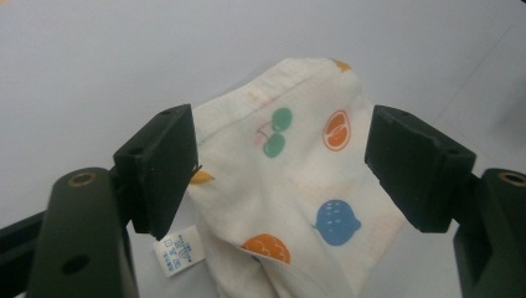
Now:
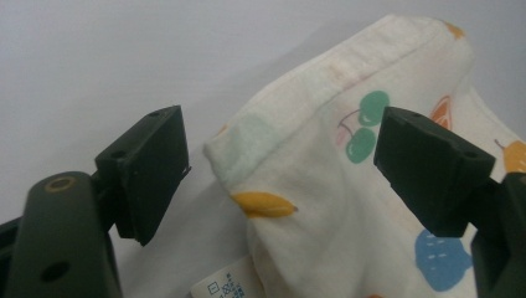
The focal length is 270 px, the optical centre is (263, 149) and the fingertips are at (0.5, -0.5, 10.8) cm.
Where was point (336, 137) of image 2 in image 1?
[255, 139]
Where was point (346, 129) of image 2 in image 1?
[263, 134]
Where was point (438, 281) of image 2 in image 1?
[333, 239]
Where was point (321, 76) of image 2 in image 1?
[242, 99]
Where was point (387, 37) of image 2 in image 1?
[285, 73]
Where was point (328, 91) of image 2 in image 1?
[247, 109]
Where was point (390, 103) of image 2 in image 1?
[293, 116]
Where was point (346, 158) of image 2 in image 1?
[263, 154]
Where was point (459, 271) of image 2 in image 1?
[350, 232]
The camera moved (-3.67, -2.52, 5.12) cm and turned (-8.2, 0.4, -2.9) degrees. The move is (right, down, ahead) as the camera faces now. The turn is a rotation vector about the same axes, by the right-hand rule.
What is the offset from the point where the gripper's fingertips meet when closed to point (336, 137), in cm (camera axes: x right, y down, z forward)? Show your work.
Same point in image 1: (255, 139)
Lens distortion: small
Without the rotation = (255, 139) rotated by (8.2, -0.4, 2.9) degrees = (254, 99)
Disparity in x = 254 − 336 = -82 px
Pixels from centre = 254 − 263 = -9 px
Depth = (focal length × move right − pixels from centre × move ahead) / disparity = (270 × (-3.67) − (-9) × 5.12) / (-82) = (-990.9 − (-46.08)) / (-82) = -944.82 / (-82) = 11.5 cm
Right of the camera = (x − centre x) × depth / focal length = (336 − 263) × 11.5 / 270 = 3.1 cm
Down from the camera = (y − centre y) × depth / focal length = (137 − 149) × 11.5 / 270 = -0.5 cm
Offset = (right, down, depth) − fingertips = (3.1, -0.5, 11.5) − (0.5, -0.5, 10.8) = (2.6, 0.0, 0.7) cm
Is that point where the fingertips would close? maybe
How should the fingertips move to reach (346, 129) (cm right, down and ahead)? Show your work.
Same point in image 1: (263, 134)
Lens distortion: small
Without the rotation = (263, 134) rotated by (8.2, -0.4, 2.9) degrees = (263, 95)
Disparity in x = 263 − 346 = -83 px
Pixels from centre = 263 − 263 = 0 px
Depth = (focal length × move right − pixels from centre × move ahead) / disparity = (270 × (-3.67) − 0 × 5.12) / (-83) = (-990.9 − 0) / (-83) = -990.9 / (-83) = 11.9 cm
Right of the camera = (x − centre x) × depth / focal length = (346 − 263) × 11.9 / 270 = 3.7 cm
Down from the camera = (y − centre y) × depth / focal length = (129 − 149) × 11.9 / 270 = -0.9 cm
Offset = (right, down, depth) − fingertips = (3.7, -0.9, 11.9) − (0.5, -0.5, 10.8) = (3.2, -0.4, 1.1) cm
Is that point where the fingertips would close? maybe
